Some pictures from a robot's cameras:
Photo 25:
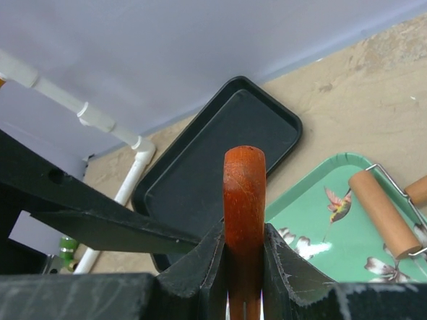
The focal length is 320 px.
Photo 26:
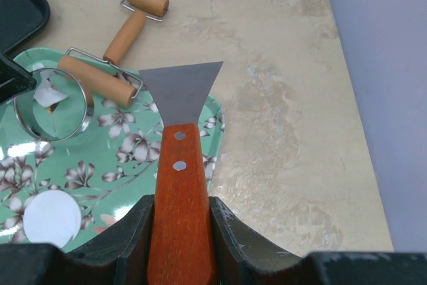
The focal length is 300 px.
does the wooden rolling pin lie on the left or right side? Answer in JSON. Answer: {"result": "left"}
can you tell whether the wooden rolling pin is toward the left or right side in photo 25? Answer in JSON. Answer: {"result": "right"}
